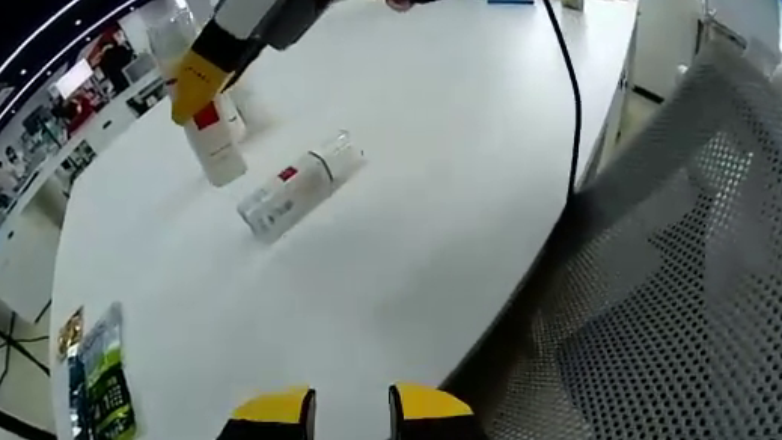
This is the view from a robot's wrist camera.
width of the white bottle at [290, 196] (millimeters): 42
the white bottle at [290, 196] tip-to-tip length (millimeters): 115
